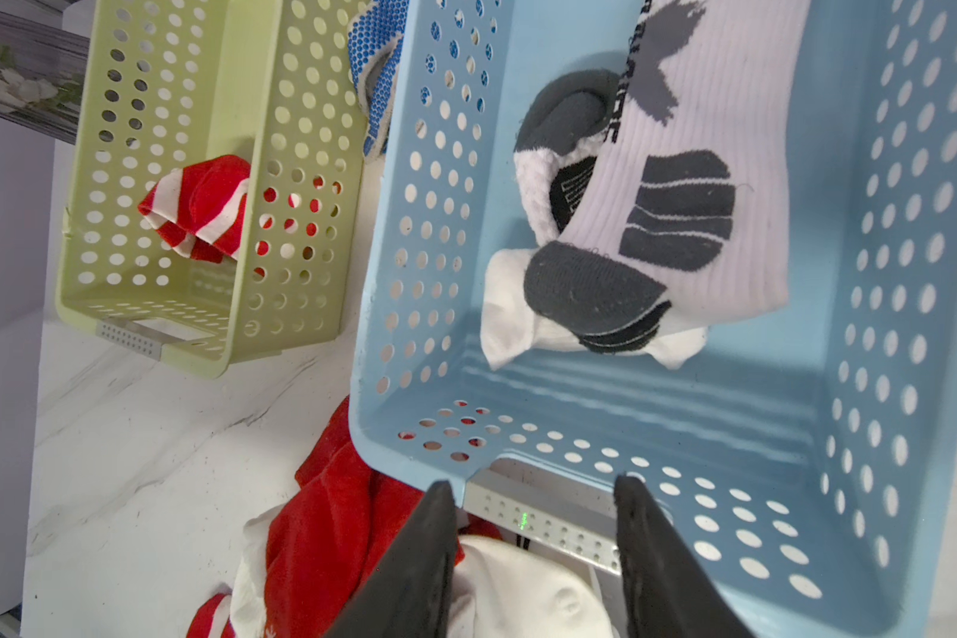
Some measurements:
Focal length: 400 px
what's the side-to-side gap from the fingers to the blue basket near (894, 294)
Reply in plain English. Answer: Seen from the wrist camera, the blue basket near (894, 294) is offset from the fingertips by 5.0 inches to the right.
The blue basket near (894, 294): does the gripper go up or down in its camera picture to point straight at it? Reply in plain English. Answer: Aiming the end effector at the blue basket near (894, 294) requires, in the camera image, a move up.
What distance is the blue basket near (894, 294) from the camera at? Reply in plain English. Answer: The picture puts the blue basket near (894, 294) at a depth of 5.6 inches.
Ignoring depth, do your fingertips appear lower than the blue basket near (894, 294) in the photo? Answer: Yes.
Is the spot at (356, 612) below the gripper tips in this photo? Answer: Yes.
